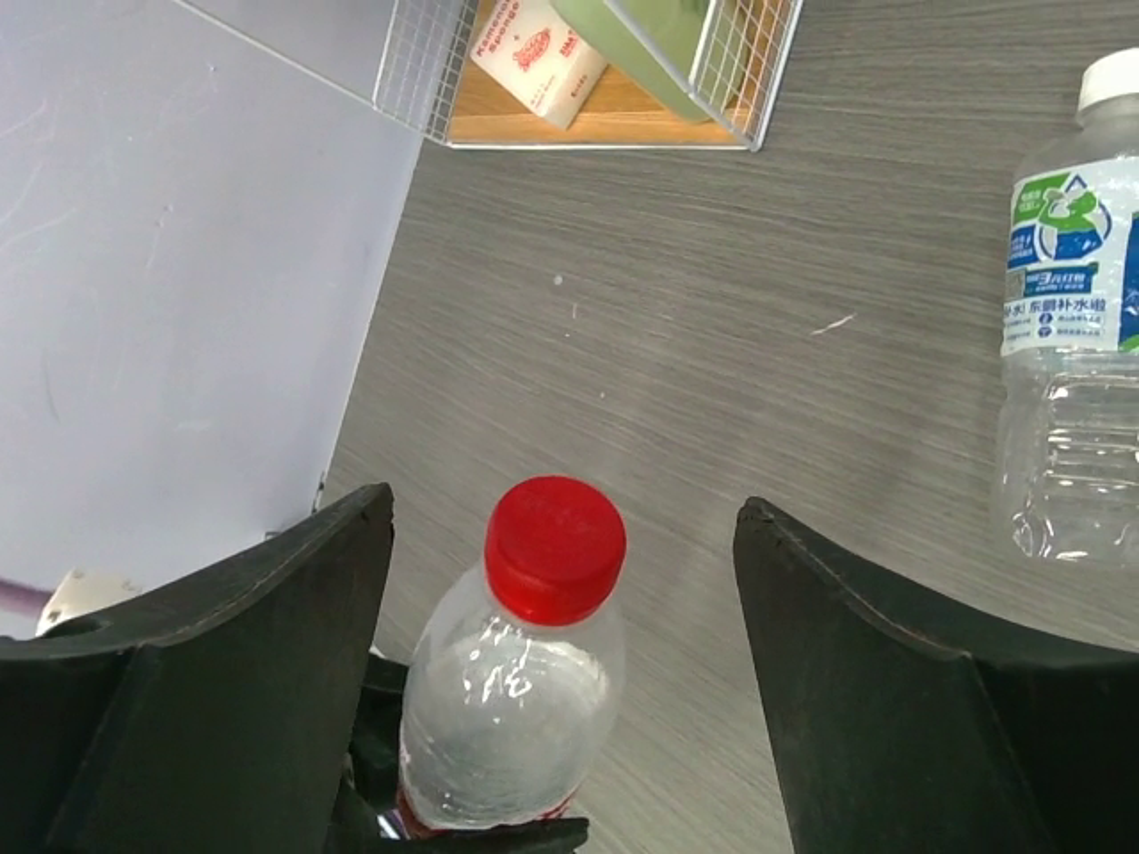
Q: i need to know: does the blue-white labelled bottle go farther from the camera or closer to the camera when it's moved to the red cap at (556,523)?
[a] farther
[b] closer
A: [b] closer
Q: In the wrist camera image, which vertical direction is the red cap at (556,523) from the blue-white labelled bottle? Select down or up.
[a] up
[b] down
A: [b] down
Q: Toward the red cap at (556,523): must the blue-white labelled bottle shift left or right in the frame?
[a] left
[b] right
A: [a] left
Q: Looking at the gripper camera image, is the red cap at (556,523) narrower than 20 millimetres?
[a] No
[b] Yes
A: [a] No
